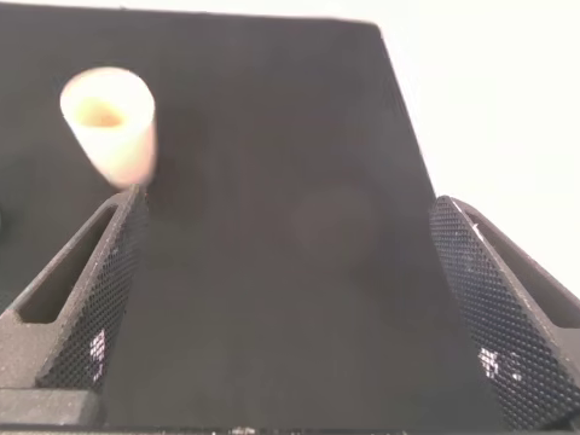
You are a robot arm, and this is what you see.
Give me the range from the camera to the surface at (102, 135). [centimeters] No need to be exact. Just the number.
33
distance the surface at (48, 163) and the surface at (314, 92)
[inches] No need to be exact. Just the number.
14
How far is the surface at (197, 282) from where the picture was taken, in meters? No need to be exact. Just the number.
0.38
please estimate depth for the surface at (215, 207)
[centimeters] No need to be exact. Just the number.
43
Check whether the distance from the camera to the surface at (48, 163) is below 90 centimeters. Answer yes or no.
Yes.
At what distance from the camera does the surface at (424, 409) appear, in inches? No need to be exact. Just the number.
14
